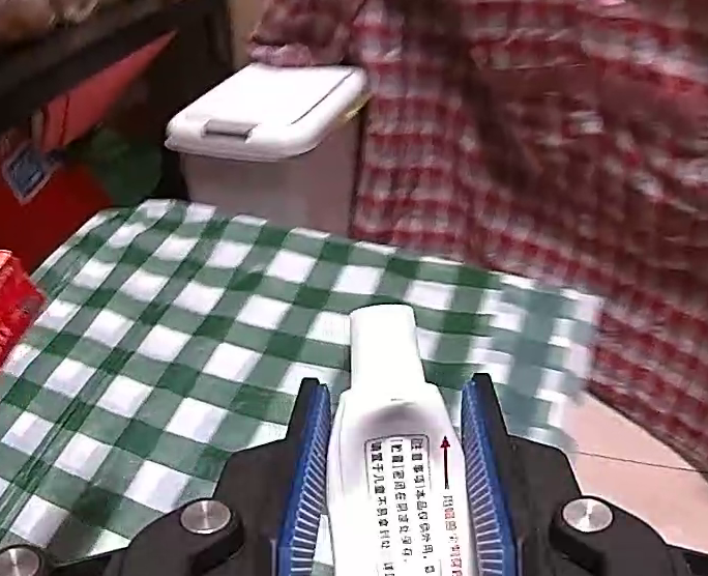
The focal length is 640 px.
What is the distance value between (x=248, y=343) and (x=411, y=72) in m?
0.487

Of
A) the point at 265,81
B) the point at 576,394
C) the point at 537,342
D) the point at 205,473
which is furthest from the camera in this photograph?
the point at 265,81

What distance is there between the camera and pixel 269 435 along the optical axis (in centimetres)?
40.8

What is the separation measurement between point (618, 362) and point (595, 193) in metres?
0.223

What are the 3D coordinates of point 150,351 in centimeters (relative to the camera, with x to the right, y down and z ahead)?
(-15.6, 5.0, 46.9)

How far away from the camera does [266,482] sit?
0.093 meters

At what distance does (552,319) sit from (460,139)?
1.388 feet

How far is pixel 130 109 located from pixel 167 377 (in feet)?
1.891

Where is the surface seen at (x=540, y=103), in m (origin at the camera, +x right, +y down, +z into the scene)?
(0.215, -0.213, 0.691)

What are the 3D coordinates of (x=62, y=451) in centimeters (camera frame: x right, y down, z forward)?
(-20.0, 11.4, 39.5)

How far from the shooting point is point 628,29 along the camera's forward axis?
0.564m

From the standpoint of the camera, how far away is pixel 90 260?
561mm

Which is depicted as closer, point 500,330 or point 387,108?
point 500,330

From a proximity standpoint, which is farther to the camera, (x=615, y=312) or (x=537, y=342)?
(x=615, y=312)

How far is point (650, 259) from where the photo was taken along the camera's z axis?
67.6 cm

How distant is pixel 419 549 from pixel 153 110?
0.941 meters

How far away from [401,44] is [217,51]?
0.288 m

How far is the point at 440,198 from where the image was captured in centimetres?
89.5

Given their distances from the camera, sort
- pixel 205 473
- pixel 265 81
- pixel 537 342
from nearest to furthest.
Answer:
1. pixel 205 473
2. pixel 537 342
3. pixel 265 81

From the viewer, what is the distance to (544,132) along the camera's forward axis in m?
0.707

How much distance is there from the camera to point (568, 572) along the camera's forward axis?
0.240 ft

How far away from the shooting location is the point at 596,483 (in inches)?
27.78

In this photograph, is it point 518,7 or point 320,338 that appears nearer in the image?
point 320,338
